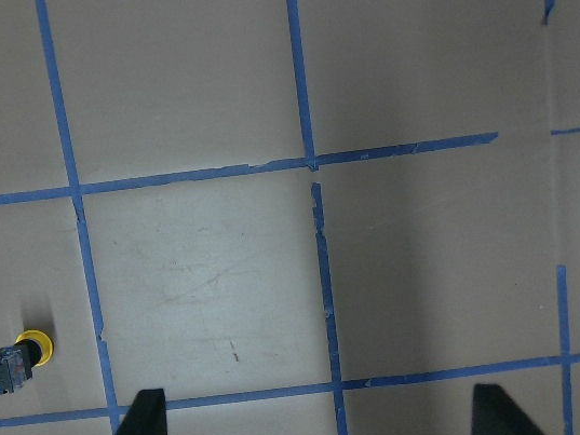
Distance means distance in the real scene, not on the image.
From pixel (260, 416) to pixel (292, 162) it is 272 millimeters.
In this image, the depth of pixel (292, 162) is roughly 501 millimeters.
The camera is separated from pixel (260, 416) by 535 millimeters.
From the viewpoint of this photo, pixel (252, 178) is 502 millimeters away.
